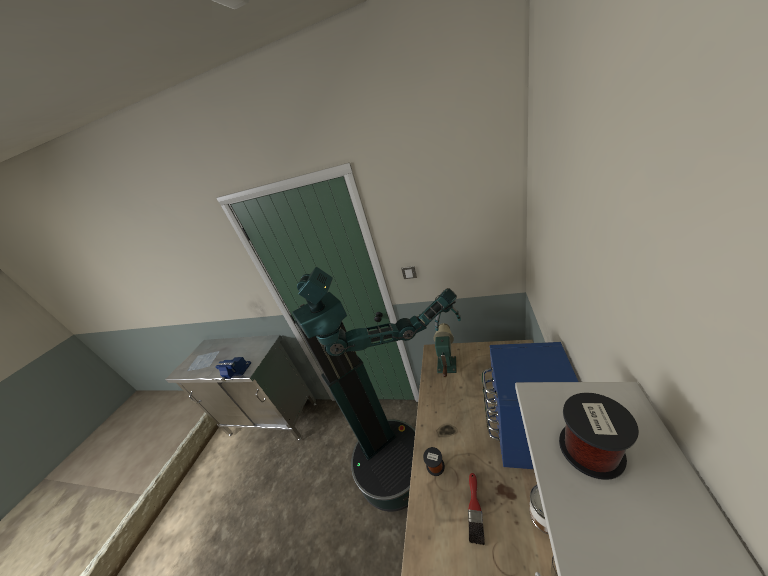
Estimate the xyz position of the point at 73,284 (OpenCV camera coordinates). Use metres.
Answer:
(-2.801, -0.032, 2.511)

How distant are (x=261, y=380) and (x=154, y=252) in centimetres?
125.7

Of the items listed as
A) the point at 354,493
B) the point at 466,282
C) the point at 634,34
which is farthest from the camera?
the point at 354,493

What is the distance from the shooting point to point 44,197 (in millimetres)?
1995

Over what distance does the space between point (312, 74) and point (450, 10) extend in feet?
2.051

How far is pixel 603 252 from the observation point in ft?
2.243

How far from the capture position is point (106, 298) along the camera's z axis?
2537mm

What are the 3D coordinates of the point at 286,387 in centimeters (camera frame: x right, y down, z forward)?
(-83.6, 85.3, 238.8)

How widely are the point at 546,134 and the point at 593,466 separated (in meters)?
1.033

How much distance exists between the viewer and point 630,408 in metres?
0.555

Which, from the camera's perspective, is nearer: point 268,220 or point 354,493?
point 268,220

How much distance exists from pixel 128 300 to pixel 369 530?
2727 mm

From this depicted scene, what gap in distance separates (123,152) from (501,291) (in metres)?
2.449

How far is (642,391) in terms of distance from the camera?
0.576m

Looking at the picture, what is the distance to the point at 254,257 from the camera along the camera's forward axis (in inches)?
75.93

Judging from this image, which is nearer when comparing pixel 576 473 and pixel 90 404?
pixel 576 473

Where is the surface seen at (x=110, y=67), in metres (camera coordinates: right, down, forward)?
(-0.986, -0.795, 1.003)

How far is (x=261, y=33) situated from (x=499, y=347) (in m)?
1.579

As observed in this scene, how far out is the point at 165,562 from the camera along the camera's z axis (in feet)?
6.466

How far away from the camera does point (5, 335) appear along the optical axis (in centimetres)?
257.5

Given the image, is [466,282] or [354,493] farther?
[354,493]

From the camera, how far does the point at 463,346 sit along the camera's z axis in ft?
5.692

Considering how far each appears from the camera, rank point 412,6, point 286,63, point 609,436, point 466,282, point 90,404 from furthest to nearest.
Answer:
1. point 90,404
2. point 466,282
3. point 286,63
4. point 412,6
5. point 609,436
